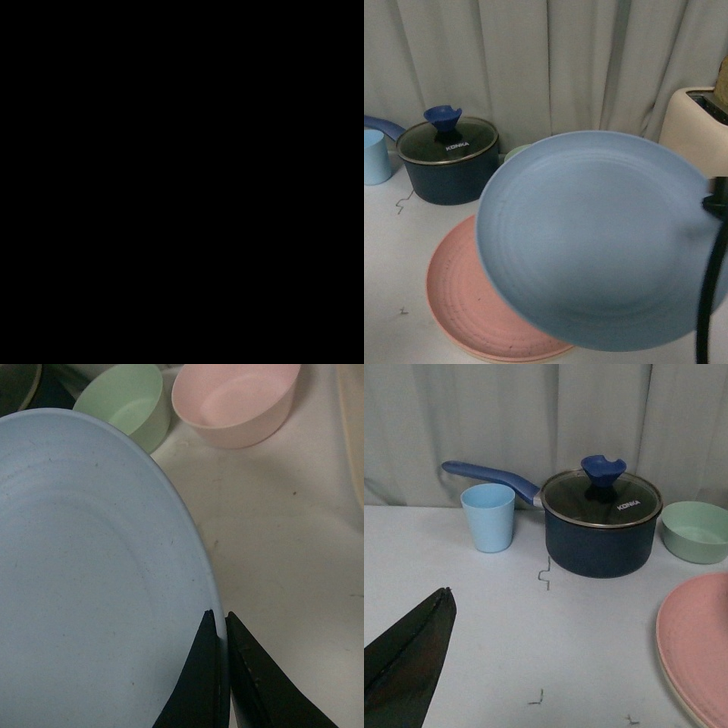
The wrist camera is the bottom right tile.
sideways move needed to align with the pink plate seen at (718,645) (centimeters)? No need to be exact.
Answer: Right by 16 centimeters
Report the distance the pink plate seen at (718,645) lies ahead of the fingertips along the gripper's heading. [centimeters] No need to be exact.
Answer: ~19 centimeters
